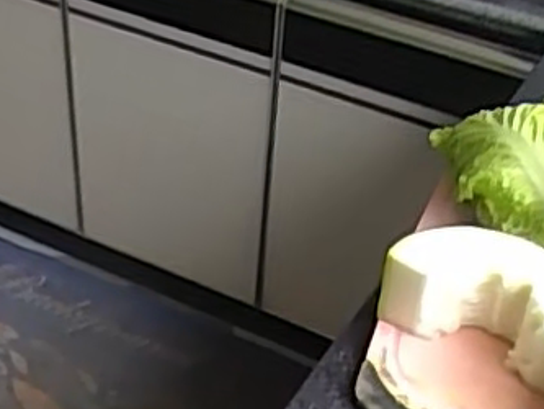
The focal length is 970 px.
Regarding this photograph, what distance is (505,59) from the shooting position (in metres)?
1.19

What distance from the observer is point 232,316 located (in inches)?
69.86

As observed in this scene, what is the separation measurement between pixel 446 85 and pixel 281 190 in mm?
398

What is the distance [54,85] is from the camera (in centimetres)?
168.4

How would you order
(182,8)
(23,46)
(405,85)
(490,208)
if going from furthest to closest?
1. (23,46)
2. (182,8)
3. (405,85)
4. (490,208)

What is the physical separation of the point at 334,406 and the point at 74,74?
3.642 ft

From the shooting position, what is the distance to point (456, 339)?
2.287 feet

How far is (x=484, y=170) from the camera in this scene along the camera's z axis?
770 millimetres

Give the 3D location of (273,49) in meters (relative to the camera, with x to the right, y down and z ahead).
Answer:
(0.002, -0.217, 1.398)

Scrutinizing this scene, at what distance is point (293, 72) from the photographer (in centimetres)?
141.1

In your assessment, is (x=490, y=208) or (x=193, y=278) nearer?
(x=490, y=208)

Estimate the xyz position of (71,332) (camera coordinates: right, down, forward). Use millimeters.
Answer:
(-379, 242, 1810)

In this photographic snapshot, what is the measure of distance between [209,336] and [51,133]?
464 millimetres

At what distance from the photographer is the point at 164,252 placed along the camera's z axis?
5.821 feet

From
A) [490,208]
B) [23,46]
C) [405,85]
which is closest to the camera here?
[490,208]

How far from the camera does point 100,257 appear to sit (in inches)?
73.55

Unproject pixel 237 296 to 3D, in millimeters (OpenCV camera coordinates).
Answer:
(-63, 168, 1750)

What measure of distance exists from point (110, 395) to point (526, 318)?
1.14 meters

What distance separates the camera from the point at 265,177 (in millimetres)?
1580

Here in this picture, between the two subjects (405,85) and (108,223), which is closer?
(405,85)

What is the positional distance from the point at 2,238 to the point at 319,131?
84.7 centimetres

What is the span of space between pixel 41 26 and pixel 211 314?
1.925 ft

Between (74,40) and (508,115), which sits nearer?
(508,115)
